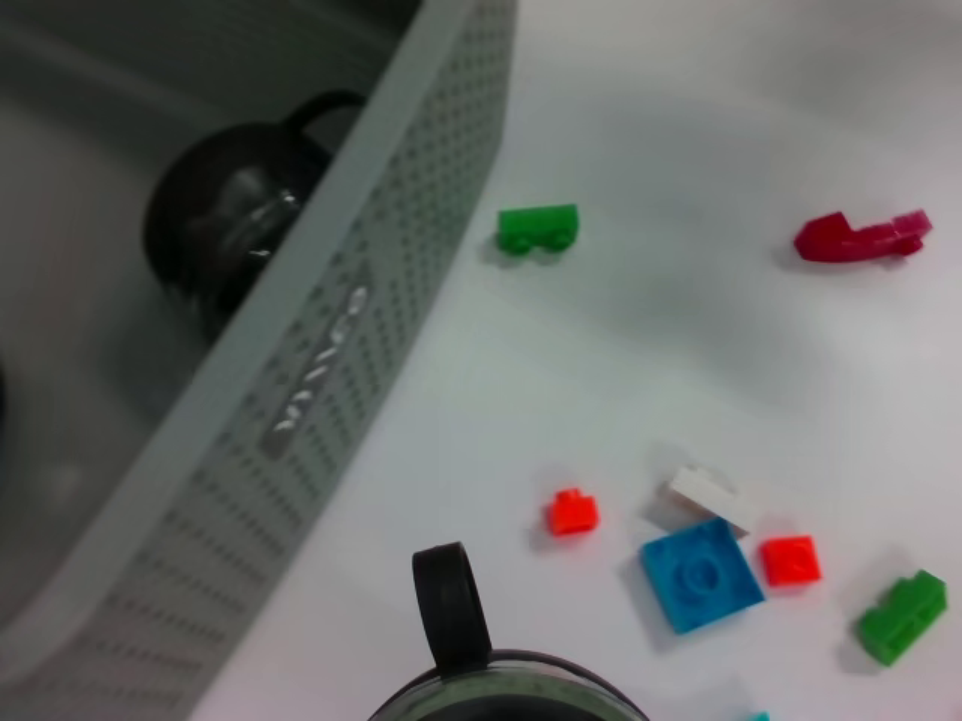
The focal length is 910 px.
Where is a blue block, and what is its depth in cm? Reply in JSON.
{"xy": [696, 567], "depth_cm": 31.9}
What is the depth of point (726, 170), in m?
0.385
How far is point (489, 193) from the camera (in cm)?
38.1
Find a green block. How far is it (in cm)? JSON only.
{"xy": [890, 627], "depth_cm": 30.6}
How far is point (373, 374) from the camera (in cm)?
29.8
